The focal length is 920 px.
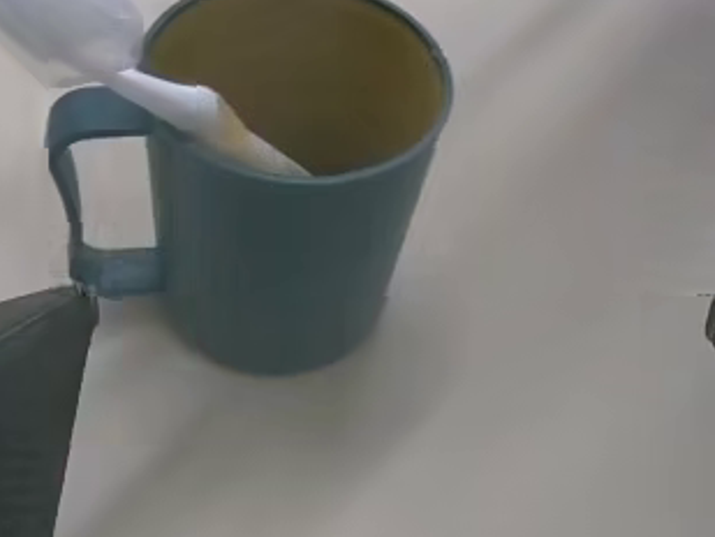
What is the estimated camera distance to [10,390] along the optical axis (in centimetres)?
7.7

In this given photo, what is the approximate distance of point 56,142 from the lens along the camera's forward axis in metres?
0.235

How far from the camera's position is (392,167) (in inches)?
8.86

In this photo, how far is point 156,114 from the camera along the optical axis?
0.219 meters

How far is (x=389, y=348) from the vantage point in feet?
0.995

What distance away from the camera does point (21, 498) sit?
79mm

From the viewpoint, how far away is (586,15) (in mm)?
441

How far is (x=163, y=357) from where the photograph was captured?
291mm

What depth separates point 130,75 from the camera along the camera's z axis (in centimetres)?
21.1
